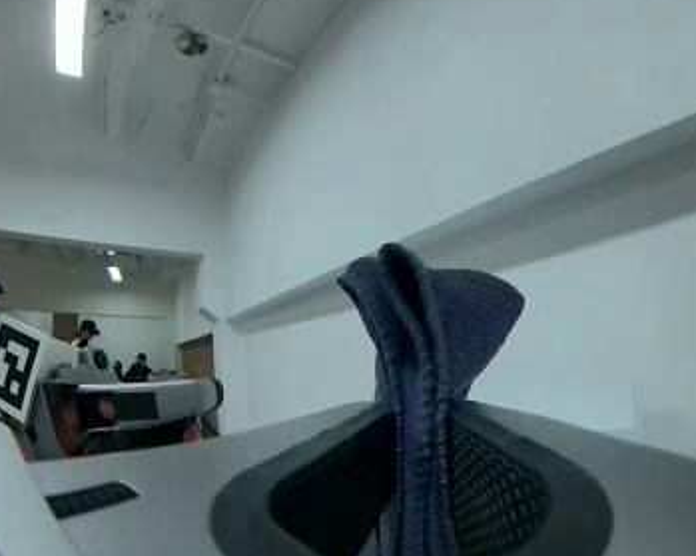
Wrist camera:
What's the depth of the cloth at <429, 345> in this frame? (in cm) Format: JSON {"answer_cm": 9.4}
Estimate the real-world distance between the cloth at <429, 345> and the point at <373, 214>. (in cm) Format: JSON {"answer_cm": 104.1}
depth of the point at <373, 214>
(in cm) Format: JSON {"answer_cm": 110.0}
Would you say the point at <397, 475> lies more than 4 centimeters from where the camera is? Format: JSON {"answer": true}
